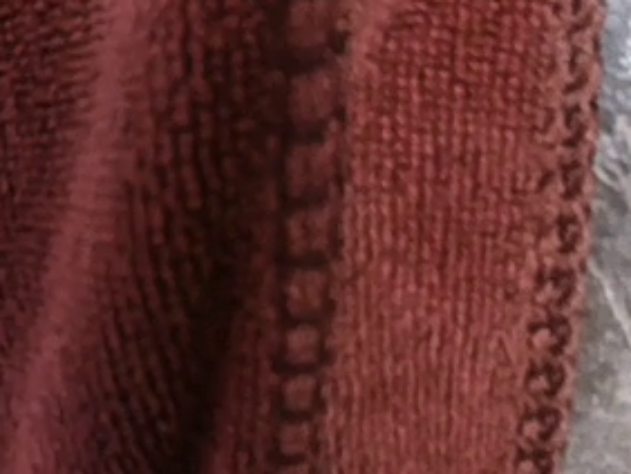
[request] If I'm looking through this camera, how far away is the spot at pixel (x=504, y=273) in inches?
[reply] Maybe 2.6 in.
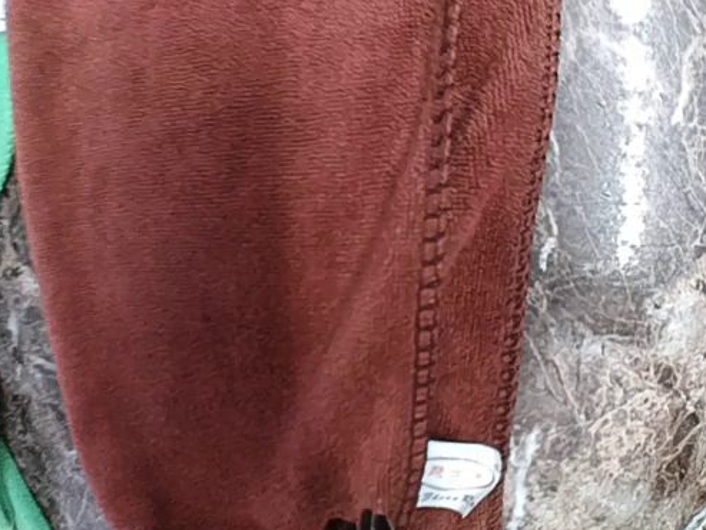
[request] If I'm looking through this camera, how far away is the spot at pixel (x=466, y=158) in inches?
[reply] Maybe 4.1 in.
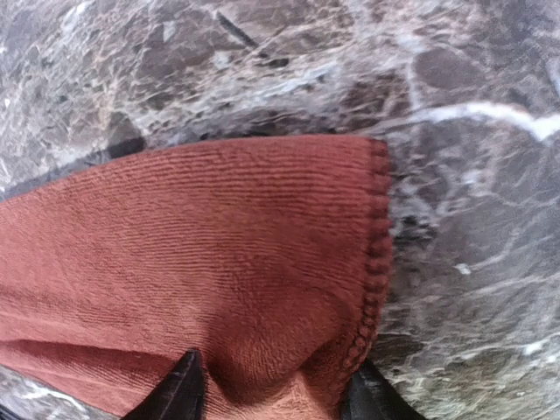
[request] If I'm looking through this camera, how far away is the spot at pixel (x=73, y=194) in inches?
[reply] Maybe 3.6 in.
